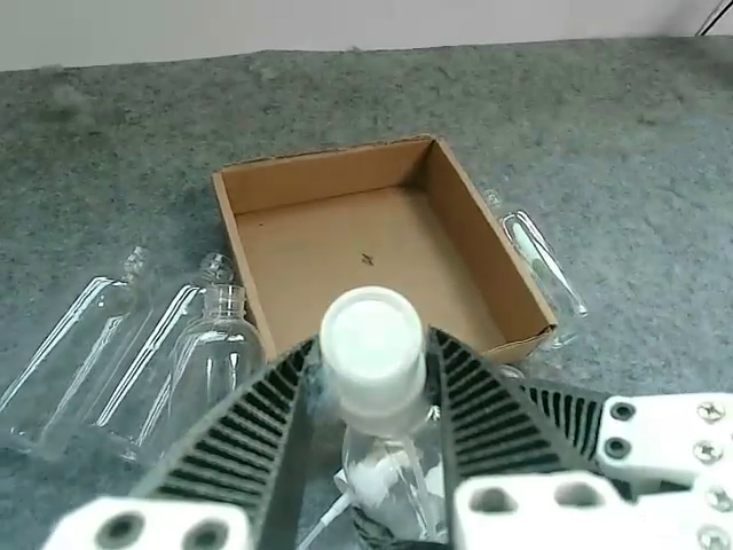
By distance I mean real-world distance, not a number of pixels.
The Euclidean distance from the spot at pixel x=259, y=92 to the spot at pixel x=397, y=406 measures 38.4 cm.
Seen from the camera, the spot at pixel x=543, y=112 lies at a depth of 47.4 cm.
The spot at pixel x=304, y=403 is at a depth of 10.6 cm.
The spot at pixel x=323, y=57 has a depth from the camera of 47.2 cm.
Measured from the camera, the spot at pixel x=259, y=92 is 44.0 cm away.
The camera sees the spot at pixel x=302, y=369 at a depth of 11.2 cm.
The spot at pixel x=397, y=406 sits 11.7 cm from the camera.
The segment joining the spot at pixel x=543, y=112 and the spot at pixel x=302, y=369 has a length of 43.7 cm.
